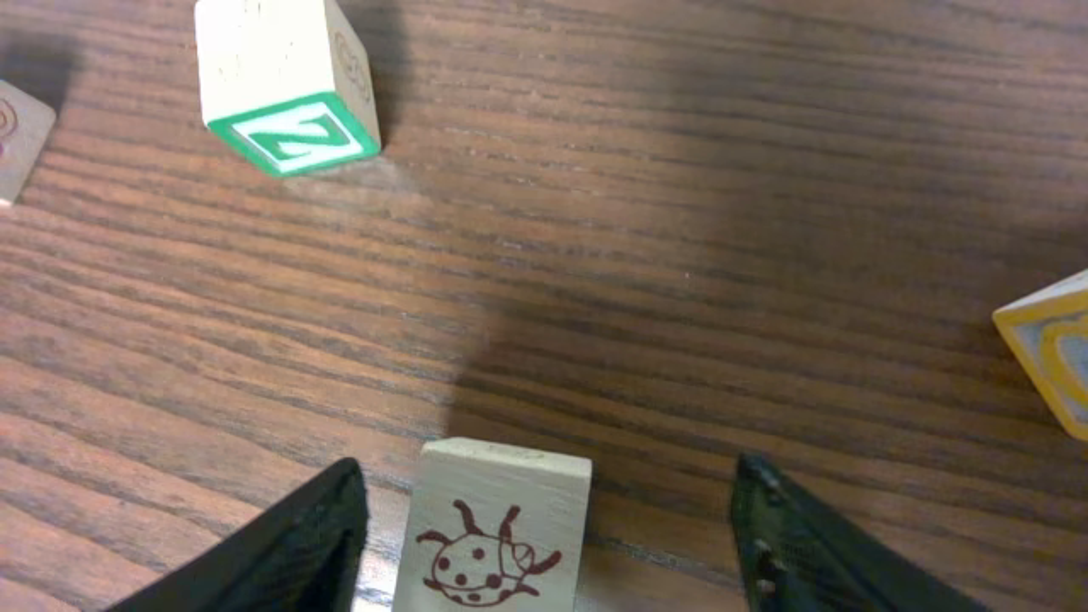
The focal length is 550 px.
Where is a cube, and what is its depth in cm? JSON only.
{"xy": [284, 67], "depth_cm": 11.5}
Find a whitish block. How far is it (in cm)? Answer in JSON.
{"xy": [500, 495], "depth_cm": 9.4}
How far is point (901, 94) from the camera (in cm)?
13.5
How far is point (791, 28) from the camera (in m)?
0.142
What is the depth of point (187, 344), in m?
0.139
